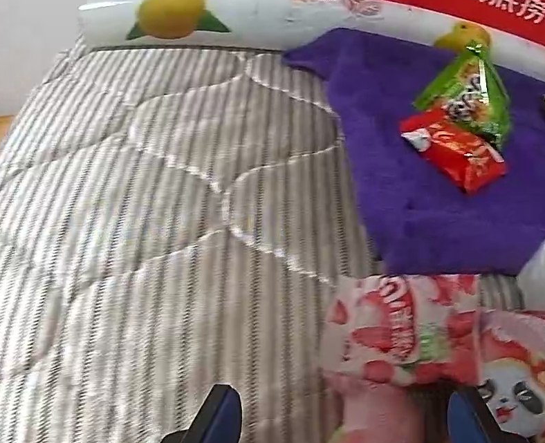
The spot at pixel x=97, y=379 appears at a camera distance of 171 millimetres.
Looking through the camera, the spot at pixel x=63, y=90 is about 300 millimetres away.
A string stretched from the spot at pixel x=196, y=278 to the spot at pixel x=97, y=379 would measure 70 millimetres.
